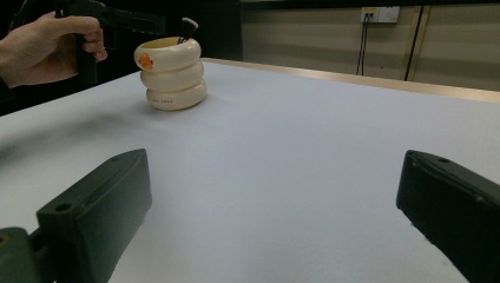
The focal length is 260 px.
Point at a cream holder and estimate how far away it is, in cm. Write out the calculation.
Location: (168, 60)
Opposite edges: (140, 79), (203, 67)
Span in the image = sqrt((203 - 140)^2 + (79 - 67)^2) = 64 px
Actual span ≈ 9.8 cm
Distance from the camera = focal length * actual span / span in the image = 260 * 9.8 / 64 = 39.8 cm
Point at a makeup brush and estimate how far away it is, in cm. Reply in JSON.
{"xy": [188, 25], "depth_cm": 40.4}
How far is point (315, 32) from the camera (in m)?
1.50
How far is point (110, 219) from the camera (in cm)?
6.5
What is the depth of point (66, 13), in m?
0.32
